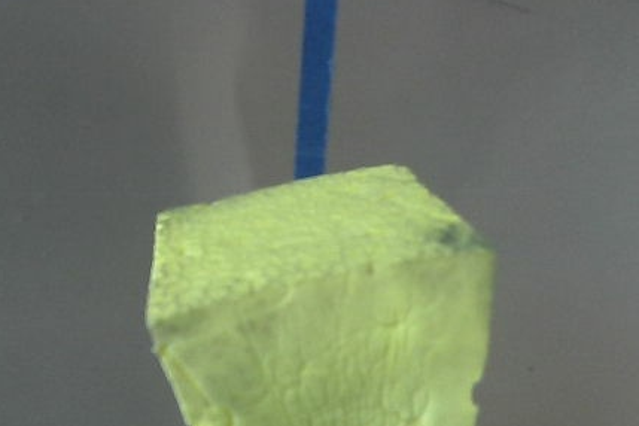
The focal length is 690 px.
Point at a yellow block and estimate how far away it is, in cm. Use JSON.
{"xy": [318, 306], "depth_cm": 10.9}
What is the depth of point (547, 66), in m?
0.221
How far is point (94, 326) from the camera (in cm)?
23.2
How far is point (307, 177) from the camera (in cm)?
22.4
